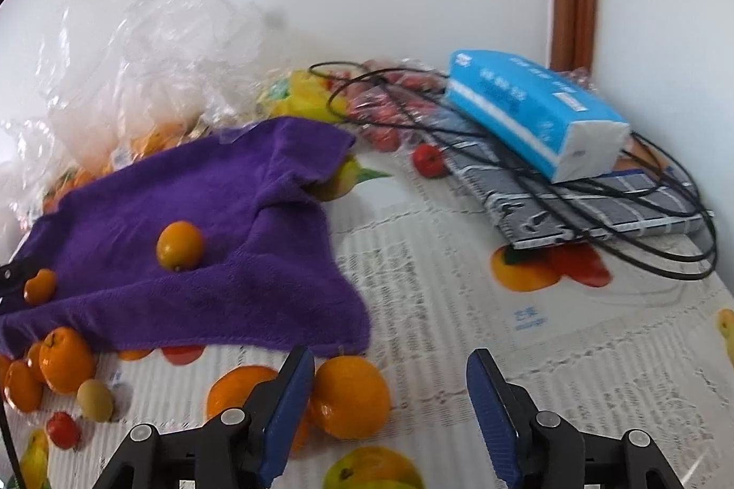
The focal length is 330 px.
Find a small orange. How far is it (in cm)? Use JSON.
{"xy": [350, 395], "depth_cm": 11.1}
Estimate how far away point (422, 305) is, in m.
0.17
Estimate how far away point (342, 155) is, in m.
0.26
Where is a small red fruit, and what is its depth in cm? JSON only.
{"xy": [427, 157], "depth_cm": 23.8}
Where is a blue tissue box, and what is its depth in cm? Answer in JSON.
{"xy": [569, 134], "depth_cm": 17.8}
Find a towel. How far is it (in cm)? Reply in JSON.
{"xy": [267, 284], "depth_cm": 14.2}
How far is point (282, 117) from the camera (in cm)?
27.2
